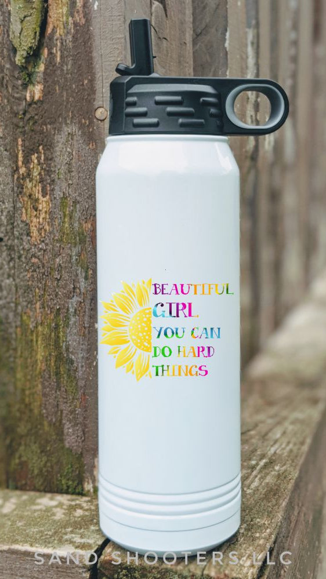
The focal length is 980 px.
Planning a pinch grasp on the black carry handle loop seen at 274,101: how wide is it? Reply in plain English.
Edge to edge, the black carry handle loop seen at 274,101 spans 37 millimetres.
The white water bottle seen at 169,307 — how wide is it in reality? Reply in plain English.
The white water bottle seen at 169,307 is roughly 77 millimetres across.
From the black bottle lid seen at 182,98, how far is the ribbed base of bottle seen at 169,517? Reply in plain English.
The distance of the black bottle lid seen at 182,98 from the ribbed base of bottle seen at 169,517 is about 231 millimetres.
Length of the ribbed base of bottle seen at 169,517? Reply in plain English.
Lengthwise, the ribbed base of bottle seen at 169,517 comes in at around 78 millimetres.
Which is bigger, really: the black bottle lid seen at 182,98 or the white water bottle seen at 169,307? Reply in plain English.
For the black bottle lid seen at 182,98 versus the white water bottle seen at 169,307, the larger object is the white water bottle.
